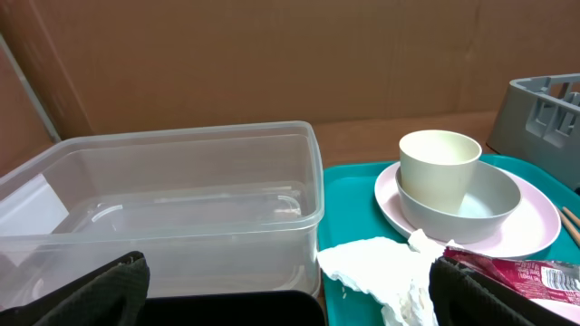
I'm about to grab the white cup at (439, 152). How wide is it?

Approximately 6.9 centimeters

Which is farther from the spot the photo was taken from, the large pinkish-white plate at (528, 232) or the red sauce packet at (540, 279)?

The large pinkish-white plate

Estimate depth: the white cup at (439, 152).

Approximately 31.2 centimeters

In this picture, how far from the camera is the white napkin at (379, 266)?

Approximately 25.4 centimeters

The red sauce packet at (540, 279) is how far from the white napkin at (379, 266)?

Approximately 13.0 centimeters

